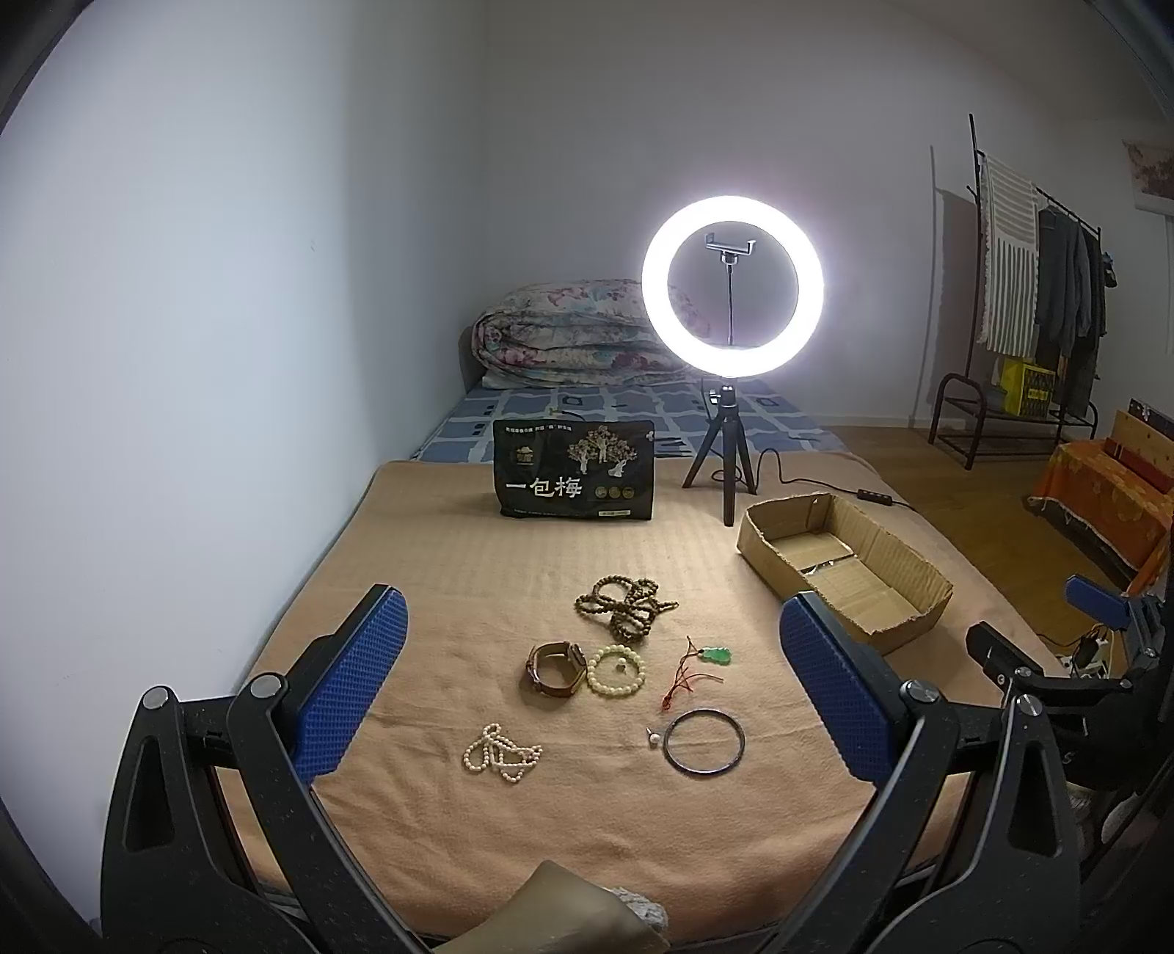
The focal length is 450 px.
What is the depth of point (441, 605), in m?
0.500
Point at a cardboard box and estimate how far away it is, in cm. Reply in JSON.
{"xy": [813, 541], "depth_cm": 59.0}
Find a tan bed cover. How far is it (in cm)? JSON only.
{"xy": [446, 839], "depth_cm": 24.4}
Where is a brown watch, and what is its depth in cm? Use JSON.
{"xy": [569, 650], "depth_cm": 42.5}
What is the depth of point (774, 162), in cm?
151.4
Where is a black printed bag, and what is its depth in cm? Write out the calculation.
Location: (552, 468)
Endpoints: (494, 467), (653, 470)
Apparent size = sqrt((653 - 494)^2 + (470 - 467)^2) = 159 px
Physical size: about 23.7 cm
Distance = focal length * physical size / apparent size = 450 * 23.7 / 159 = 67.1 cm
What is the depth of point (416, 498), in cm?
73.2
